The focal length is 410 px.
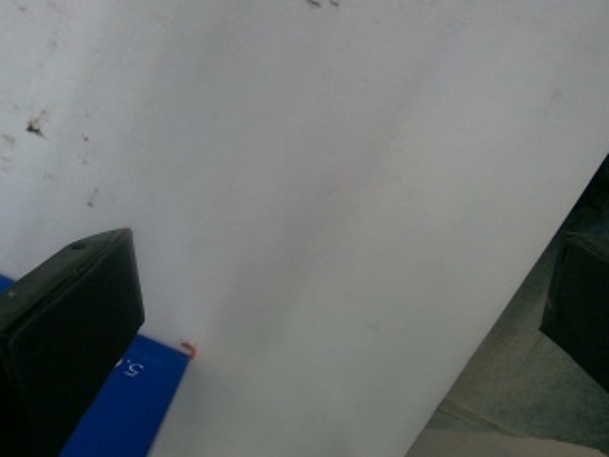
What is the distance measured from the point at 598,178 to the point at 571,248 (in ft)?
1.18

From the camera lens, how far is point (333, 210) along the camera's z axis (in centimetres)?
20.4

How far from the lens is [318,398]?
232mm

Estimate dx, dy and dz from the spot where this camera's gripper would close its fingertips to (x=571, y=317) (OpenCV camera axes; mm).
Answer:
(47, 12, -26)

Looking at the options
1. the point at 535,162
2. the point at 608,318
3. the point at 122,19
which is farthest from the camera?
the point at 535,162

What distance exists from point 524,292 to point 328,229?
25.5 centimetres

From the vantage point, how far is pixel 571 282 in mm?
86

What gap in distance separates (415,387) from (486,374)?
0.607ft

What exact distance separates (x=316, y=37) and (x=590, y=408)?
0.40 m

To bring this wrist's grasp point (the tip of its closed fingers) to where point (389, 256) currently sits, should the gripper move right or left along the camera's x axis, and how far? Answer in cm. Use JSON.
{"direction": "right", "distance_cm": 3.4}

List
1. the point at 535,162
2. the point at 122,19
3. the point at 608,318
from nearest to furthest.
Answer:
the point at 608,318, the point at 122,19, the point at 535,162

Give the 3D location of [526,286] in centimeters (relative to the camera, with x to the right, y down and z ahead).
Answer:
(19.9, 5.2, 37.1)

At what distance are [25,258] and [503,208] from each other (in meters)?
0.24

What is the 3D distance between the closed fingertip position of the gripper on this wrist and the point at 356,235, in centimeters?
9.7

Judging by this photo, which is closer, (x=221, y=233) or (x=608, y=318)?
(x=608, y=318)

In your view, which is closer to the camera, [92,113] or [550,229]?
[92,113]

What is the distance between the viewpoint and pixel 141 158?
0.20 m

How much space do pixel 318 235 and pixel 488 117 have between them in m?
0.10

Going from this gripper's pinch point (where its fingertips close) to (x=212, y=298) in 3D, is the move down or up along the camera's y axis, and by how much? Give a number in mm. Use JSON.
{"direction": "down", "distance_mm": 30}

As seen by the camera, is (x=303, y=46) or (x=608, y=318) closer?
(x=608, y=318)

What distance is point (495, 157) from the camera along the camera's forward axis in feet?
0.66

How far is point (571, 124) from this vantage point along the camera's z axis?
0.645 ft

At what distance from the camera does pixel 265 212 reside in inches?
8.01

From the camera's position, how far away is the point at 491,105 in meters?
0.19

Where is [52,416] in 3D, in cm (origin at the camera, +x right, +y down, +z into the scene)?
(-4.1, 3.1, 6.6)

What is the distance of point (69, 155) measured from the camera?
0.19 m

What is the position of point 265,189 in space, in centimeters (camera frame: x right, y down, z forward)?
(-1.9, -1.9, 20.1)
